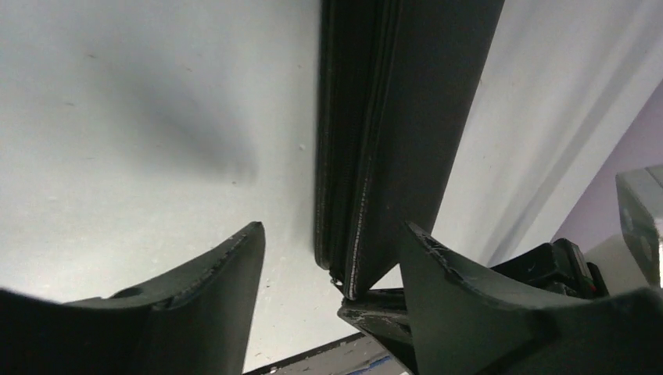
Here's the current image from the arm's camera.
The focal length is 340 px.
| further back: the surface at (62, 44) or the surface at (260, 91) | surface at (260, 91) |
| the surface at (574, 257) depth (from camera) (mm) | 168 |
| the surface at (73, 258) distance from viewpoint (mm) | 126 |
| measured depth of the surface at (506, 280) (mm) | 81 |
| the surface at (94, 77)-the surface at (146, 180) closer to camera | surface at (94, 77) |
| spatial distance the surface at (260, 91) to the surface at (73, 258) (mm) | 96 |
